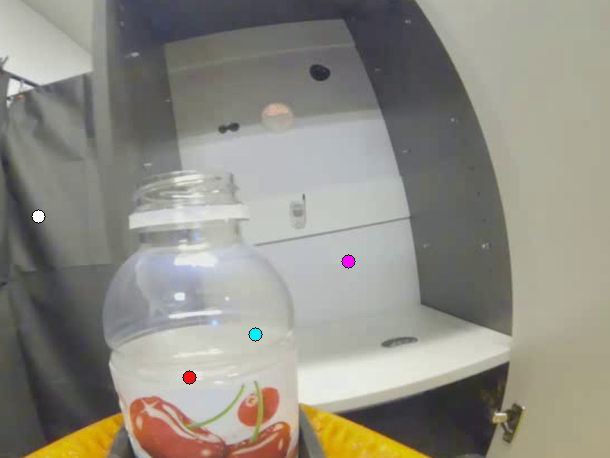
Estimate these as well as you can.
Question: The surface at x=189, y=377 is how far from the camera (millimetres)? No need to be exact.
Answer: 83 mm

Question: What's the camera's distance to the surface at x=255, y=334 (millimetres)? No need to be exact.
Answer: 97 mm

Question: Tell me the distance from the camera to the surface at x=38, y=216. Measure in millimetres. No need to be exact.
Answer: 736 mm

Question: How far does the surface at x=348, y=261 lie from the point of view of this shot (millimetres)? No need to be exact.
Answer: 532 mm

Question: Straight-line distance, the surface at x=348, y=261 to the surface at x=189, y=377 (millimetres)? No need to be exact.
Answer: 459 mm

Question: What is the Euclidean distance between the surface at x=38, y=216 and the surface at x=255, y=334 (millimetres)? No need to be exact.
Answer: 924 mm

